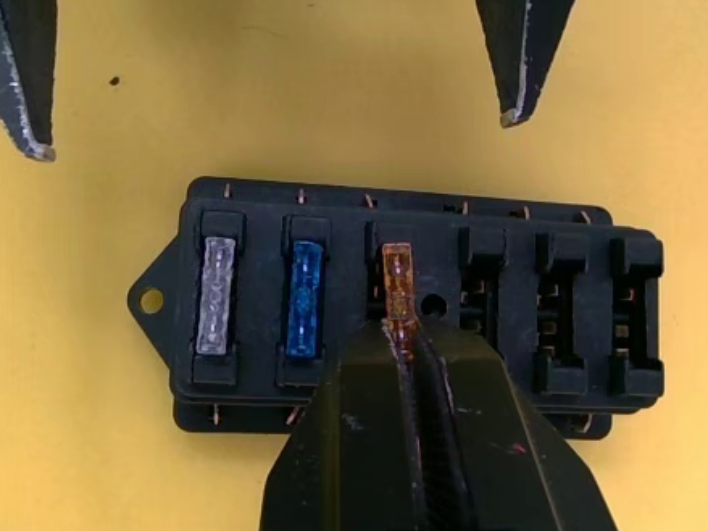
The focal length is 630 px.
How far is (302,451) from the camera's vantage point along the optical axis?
6.8 cm

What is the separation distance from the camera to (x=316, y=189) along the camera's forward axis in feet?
0.422

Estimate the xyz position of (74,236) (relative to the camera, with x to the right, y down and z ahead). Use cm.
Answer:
(-5.7, -0.6, 12.9)

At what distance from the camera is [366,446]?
0.064 meters

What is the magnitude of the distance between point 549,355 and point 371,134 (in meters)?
0.061

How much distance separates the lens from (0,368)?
0.124 metres

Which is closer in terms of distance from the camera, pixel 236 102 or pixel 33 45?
pixel 33 45

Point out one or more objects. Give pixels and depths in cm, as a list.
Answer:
- blue fuse [307, 297]: 10.9 cm
- grey fuse [216, 294]: 10.8 cm

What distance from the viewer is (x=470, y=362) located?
0.078m

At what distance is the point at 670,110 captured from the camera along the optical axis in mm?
157

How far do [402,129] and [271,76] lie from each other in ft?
0.102

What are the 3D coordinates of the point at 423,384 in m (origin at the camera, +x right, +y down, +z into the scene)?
(0.009, 0.016, 0.082)

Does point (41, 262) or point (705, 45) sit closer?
point (41, 262)

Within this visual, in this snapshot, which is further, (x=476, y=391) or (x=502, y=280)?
(x=502, y=280)

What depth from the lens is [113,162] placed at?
133 mm

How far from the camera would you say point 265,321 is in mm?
110

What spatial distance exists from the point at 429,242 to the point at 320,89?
1.91 inches

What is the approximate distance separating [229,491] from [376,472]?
7.5cm
